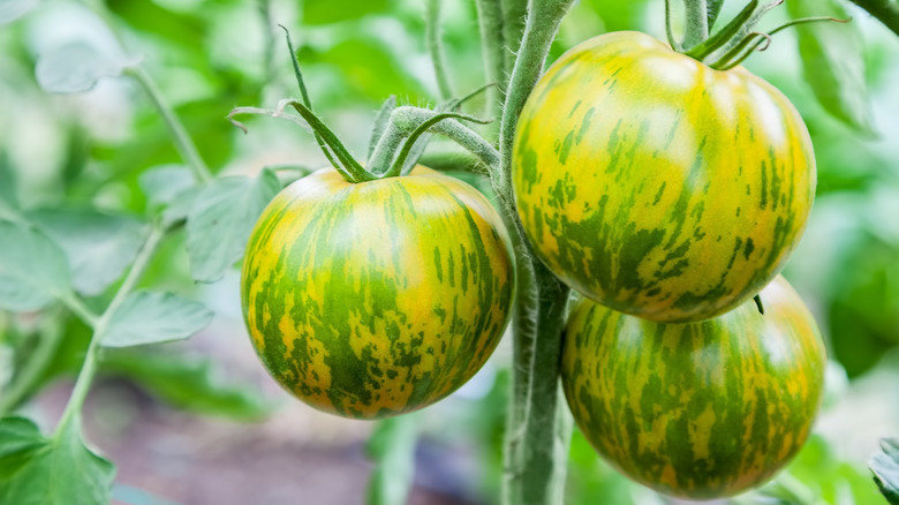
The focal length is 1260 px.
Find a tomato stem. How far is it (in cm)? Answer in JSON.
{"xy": [307, 96], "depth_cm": 26.4}
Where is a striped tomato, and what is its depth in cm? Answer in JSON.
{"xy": [660, 178], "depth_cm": 23.9}
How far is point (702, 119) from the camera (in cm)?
24.0
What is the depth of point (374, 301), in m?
0.260
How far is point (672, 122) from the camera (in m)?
0.240
